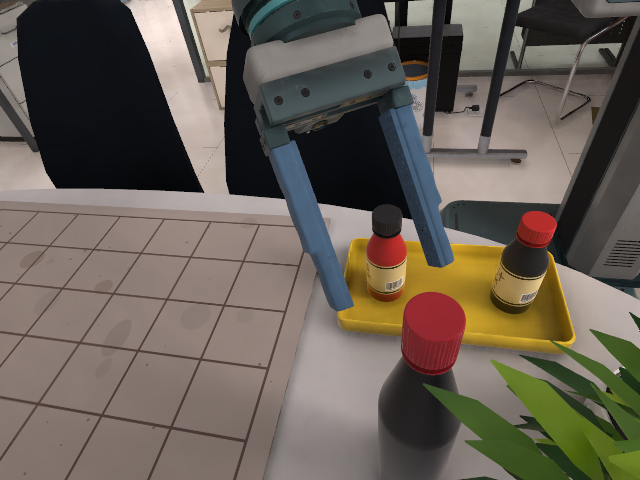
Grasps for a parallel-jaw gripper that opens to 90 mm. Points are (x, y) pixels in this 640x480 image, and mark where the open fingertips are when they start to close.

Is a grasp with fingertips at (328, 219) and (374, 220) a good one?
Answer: No

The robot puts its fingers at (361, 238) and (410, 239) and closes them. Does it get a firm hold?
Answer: Yes

